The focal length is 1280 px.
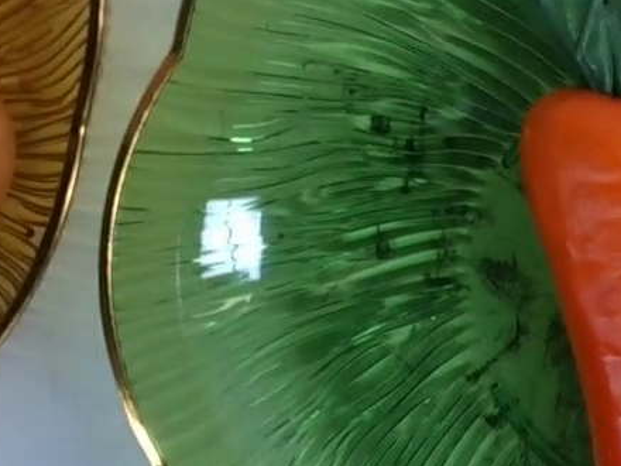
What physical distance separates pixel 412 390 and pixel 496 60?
0.258 feet

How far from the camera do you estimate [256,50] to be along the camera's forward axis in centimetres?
28.8

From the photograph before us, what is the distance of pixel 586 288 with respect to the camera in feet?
0.804

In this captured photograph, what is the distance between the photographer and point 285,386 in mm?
296

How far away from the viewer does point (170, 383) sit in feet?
0.951

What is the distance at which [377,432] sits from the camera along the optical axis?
299 mm

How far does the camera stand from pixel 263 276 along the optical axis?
0.295 metres

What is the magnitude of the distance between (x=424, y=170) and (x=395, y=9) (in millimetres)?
37

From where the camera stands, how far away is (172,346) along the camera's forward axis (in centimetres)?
29.1

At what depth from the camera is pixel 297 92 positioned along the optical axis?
29.1 centimetres

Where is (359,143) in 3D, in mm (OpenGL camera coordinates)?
(11, 21, -294)

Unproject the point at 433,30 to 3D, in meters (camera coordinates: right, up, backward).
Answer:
(0.028, 0.045, -0.287)

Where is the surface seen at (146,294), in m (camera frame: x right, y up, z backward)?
(-0.037, -0.014, -0.290)

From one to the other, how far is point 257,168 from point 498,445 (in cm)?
8.5

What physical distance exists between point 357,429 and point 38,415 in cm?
8.6

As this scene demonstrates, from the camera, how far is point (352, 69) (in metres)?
0.291

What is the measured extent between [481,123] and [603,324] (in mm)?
64

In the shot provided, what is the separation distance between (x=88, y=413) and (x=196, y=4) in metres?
0.108
